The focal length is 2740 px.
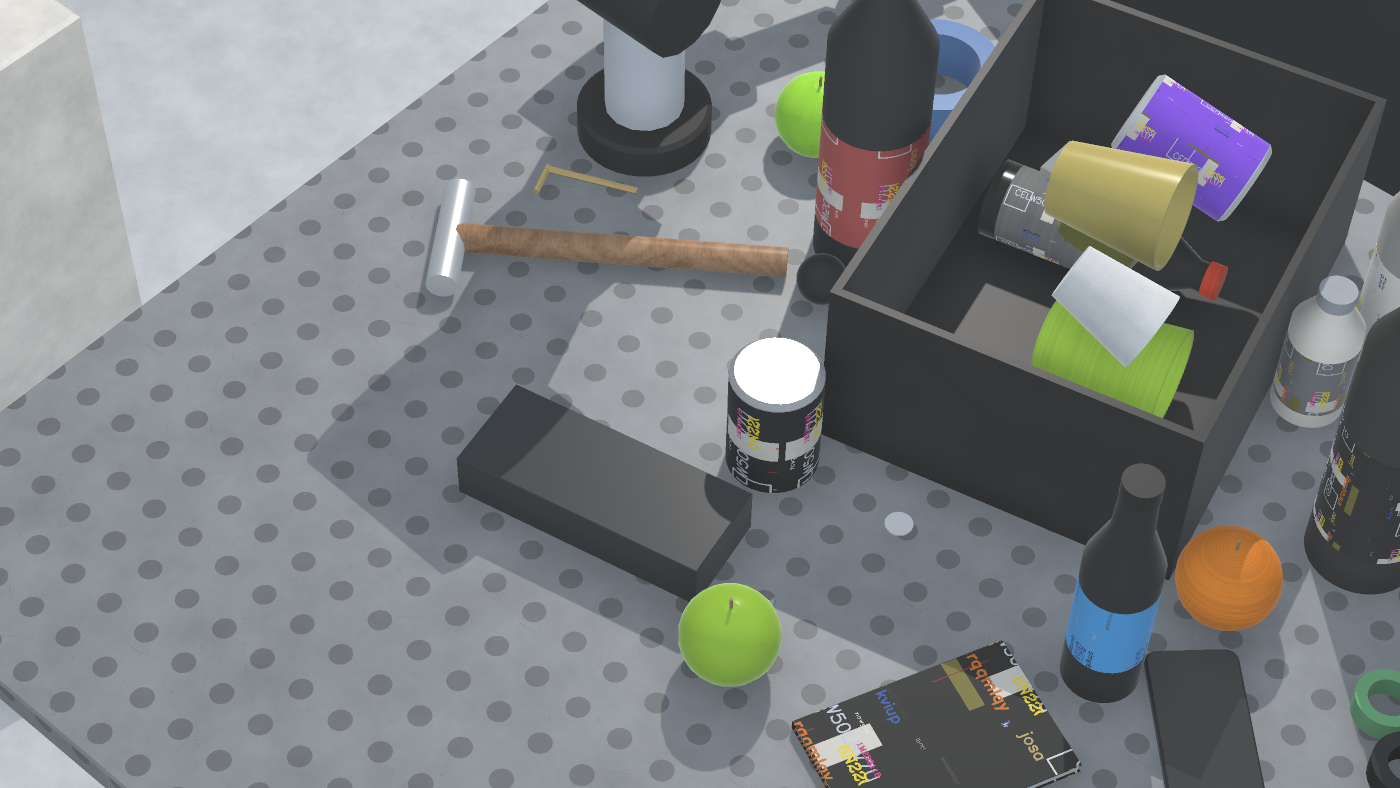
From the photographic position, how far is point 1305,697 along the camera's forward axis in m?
2.03

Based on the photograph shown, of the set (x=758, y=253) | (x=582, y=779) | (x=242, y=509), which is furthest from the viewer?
(x=758, y=253)

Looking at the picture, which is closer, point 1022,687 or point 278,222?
point 1022,687

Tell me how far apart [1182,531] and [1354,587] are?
14.8cm

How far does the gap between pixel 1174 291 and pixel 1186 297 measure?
1.1cm

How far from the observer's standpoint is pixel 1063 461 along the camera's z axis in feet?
6.75

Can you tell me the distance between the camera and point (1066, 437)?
203.7cm

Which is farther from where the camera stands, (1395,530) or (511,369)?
(511,369)

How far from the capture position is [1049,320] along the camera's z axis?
2162 mm

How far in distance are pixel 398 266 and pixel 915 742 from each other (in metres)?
0.62

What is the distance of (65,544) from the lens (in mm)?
2102

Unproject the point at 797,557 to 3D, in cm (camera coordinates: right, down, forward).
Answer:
(7.5, 12.6, 210.6)

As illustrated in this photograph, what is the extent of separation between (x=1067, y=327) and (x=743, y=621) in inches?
14.90

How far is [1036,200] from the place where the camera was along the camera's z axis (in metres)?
2.26

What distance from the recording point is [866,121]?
2144 millimetres

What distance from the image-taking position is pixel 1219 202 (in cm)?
218.4

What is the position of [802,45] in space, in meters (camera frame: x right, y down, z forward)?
(0.092, -0.314, 2.467)
